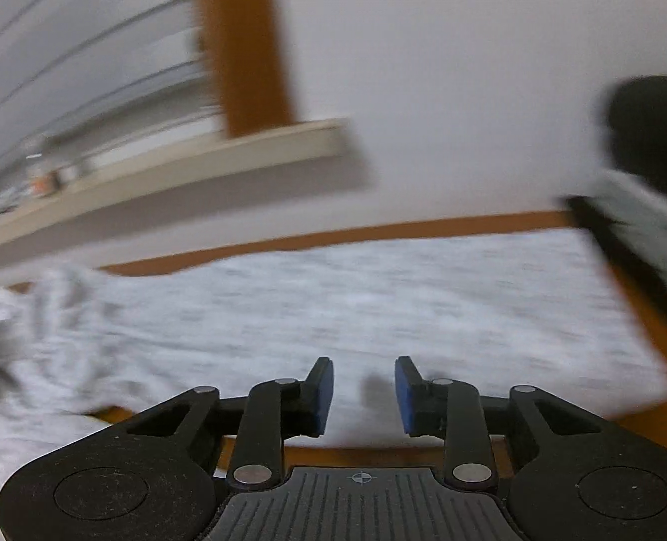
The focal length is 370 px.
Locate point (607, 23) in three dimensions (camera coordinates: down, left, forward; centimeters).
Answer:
(-23.8, -25.1, 22.3)

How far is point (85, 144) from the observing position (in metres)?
0.423

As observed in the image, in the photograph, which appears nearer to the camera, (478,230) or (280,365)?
(280,365)

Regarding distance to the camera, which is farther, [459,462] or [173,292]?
[173,292]

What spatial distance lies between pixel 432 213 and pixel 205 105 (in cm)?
29.3

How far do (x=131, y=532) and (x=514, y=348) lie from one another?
20.9 centimetres

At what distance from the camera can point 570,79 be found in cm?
26.2

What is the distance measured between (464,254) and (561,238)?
0.093 m

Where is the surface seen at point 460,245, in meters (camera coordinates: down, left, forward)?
(-0.021, -0.105, 0.298)

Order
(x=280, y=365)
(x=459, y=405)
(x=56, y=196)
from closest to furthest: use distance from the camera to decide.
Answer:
(x=459, y=405), (x=280, y=365), (x=56, y=196)

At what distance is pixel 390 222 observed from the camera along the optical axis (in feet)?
1.175

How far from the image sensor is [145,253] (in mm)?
407

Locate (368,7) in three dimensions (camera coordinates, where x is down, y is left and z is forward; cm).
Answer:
(-22.1, -2.4, 25.8)

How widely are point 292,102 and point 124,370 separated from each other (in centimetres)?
25.8

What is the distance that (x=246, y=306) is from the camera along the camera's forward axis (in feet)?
0.909

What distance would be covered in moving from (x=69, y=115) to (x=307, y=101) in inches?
13.78

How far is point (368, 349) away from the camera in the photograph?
0.223 metres

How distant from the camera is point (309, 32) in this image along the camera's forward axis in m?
0.273

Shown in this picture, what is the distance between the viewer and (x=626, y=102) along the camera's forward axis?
0.765ft

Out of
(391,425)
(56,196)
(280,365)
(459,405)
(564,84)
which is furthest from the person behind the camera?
(56,196)

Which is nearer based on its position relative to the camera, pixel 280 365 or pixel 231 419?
pixel 231 419

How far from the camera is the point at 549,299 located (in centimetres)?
22.2

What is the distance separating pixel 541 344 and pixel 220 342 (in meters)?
0.209
